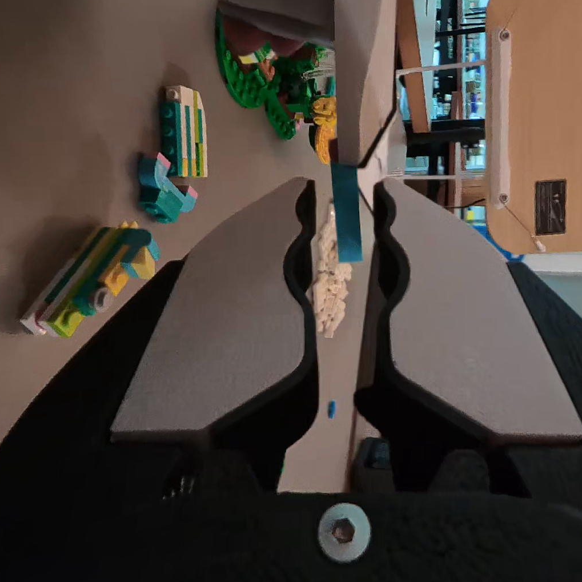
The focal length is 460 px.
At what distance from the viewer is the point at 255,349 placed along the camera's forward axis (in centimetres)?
8.0

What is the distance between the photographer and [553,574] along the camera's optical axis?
49 millimetres

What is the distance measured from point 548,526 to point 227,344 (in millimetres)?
51

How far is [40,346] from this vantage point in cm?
16.2

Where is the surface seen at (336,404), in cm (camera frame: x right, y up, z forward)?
(4.9, -10.7, 48.2)

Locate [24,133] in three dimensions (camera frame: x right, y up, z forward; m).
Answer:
(-0.081, 0.050, 0.146)

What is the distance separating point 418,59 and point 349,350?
0.482m

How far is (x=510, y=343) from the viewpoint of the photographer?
0.075 meters

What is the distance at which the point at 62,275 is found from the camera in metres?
0.162

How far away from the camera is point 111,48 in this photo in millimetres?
172

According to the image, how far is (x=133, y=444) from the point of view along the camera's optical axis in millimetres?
70

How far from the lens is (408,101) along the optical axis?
76.3 cm

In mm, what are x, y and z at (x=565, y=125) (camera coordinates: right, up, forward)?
(335, 201, 499)

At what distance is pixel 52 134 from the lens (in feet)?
0.508
